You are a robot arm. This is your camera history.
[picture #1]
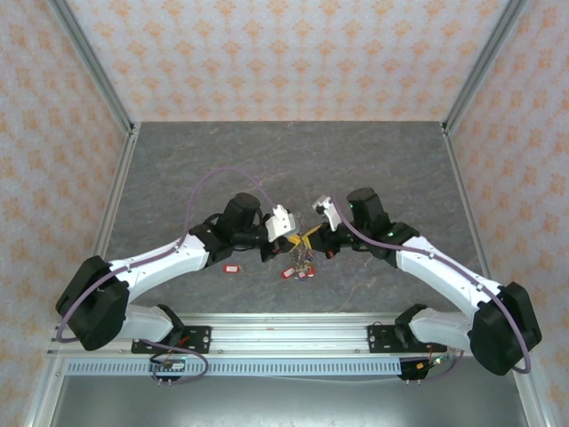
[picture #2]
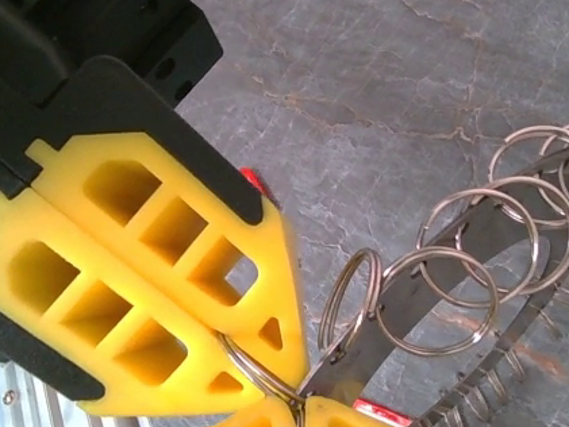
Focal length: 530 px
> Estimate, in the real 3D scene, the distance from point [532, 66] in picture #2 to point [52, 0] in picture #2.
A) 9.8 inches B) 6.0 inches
A)
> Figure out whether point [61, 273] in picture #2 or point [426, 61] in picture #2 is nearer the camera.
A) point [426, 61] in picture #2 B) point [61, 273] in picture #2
B)
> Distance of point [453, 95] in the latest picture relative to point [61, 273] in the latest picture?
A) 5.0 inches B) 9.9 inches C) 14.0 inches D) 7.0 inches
B)
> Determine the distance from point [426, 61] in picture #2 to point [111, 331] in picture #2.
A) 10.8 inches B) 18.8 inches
A)
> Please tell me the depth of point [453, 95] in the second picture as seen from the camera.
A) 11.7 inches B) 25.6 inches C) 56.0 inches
A)
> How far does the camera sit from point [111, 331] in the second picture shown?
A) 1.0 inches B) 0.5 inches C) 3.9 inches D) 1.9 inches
C)
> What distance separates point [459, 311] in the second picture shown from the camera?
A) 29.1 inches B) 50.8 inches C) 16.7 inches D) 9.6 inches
D)
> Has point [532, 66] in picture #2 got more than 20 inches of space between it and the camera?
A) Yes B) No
B)
